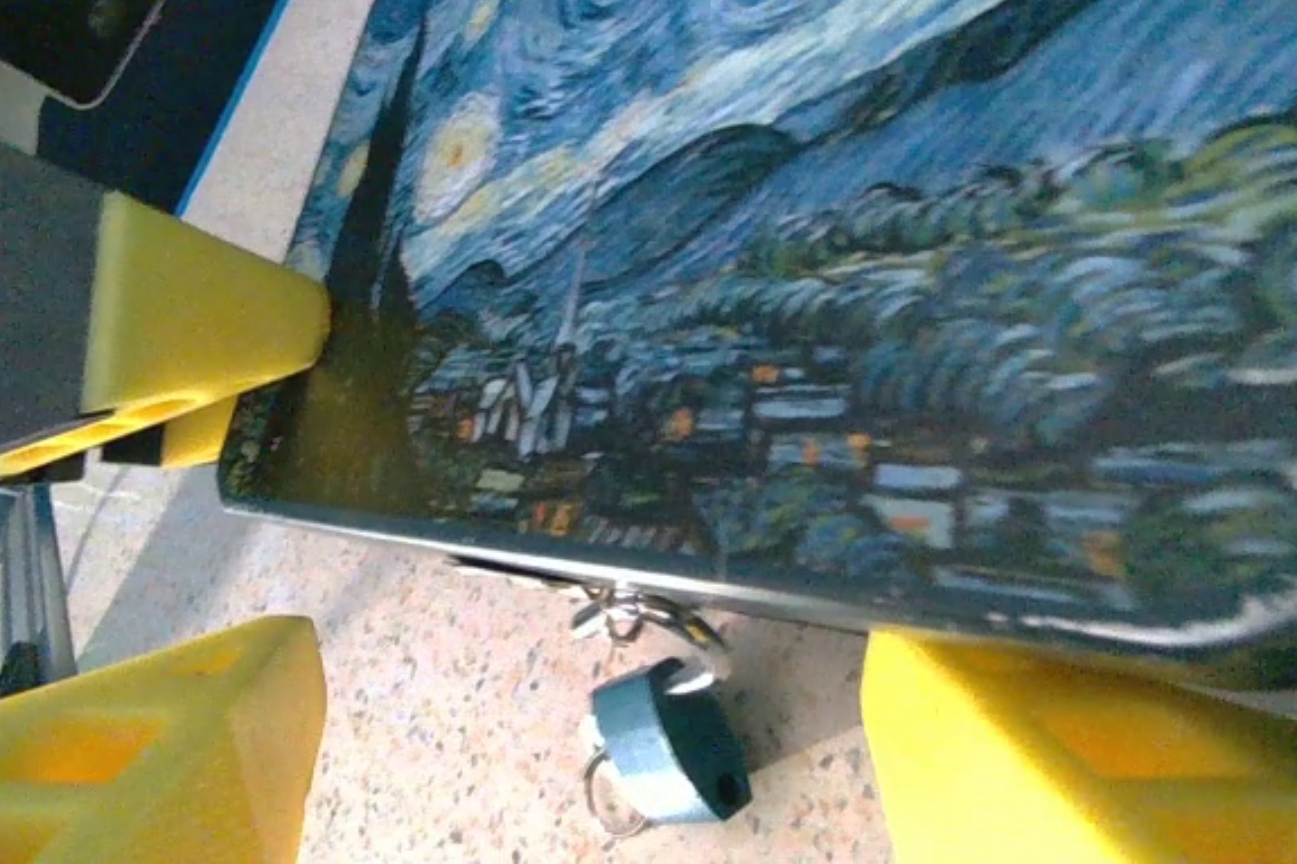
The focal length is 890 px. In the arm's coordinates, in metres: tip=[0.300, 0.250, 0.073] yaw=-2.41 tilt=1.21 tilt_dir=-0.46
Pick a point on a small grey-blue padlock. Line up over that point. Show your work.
Small grey-blue padlock: pixel (671, 741)
Where the gripper would land: (591, 659)
Error right in the picture ≈ -0.029 m, after correcting for the viewing angle (in raw pixels, the point is right of the landing spot)
Error up in the picture ≈ 0.001 m
Picture right, in the arm's axes = (cos(yaw), sin(yaw)) = (cos(-2.41), sin(-2.41)) = (-0.744, -0.668)
Picture up, in the arm's axes = (-sin(yaw), cos(yaw)) = (0.668, -0.744)
Move = error right × picture right + error up × picture up = -0.029 × (-0.744, -0.668) + 0.001 × (0.668, -0.744) = (0.022, 0.019) m
New position = tip + move = (0.300, 0.250) + (0.022, 0.019) = (0.322, 0.269) m
Distance to move = √(0.022² + 0.019²) = 0.029 m
Lined up already (within 0.02 m)? 0.029 ≥ 0.02, so no
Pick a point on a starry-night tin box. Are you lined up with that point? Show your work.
Starry-night tin box: pixel (824, 213)
Where the gripper would land: (591, 659)
Error right in the picture ≈ 0.042 m
Error up in the picture ≈ 0.028 m
Picture right, in the arm's axes = (cos(yaw), sin(yaw)) = (cos(-2.41), sin(-2.41)) = (-0.744, -0.668)
Picture up, in the arm's axes = (-sin(yaw), cos(yaw)) = (0.668, -0.744)
Move = error right × picture right + error up × picture up = 0.042 × (-0.744, -0.668) + 0.028 × (0.668, -0.744) = (-0.013, -0.049) m
New position = tip + move = (0.300, 0.250) + (-0.013, -0.049) = (0.287, 0.201) m
Distance to move = √((-0.013)² + (-0.049)²) = 0.051 m
Lined up (within 0.02 m)? 0.051 ≥ 0.02, so no
